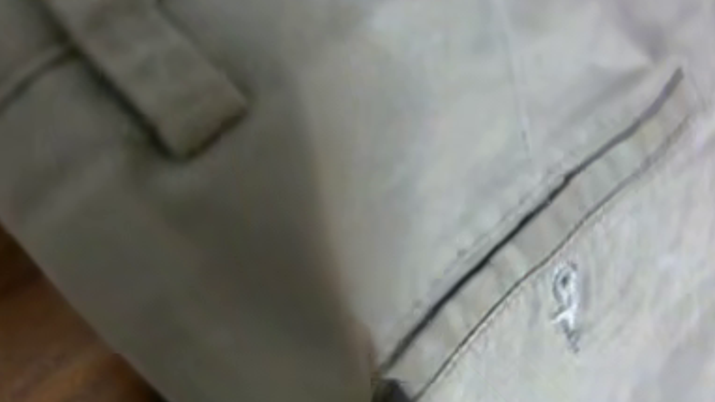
1. Estimate the distance between the camera and the spot at column 401, row 376. Use cm.
12.0 centimetres
2. How far away from the viewer does the spot at column 55, row 399 sit? Use cm.
11.5 centimetres
3. Estimate the distance between the camera and the spot at column 279, row 384. Use cm.
9.9 centimetres
4. Give me the range from the camera to the spot at column 6, row 307. Use cm.
11.0 centimetres
5. What's the range from the camera to the spot at column 4, row 305? Use cm.
11.0 centimetres
6. Less than 5.2 centimetres from the camera: is that where the spot at column 113, row 380 is?
No
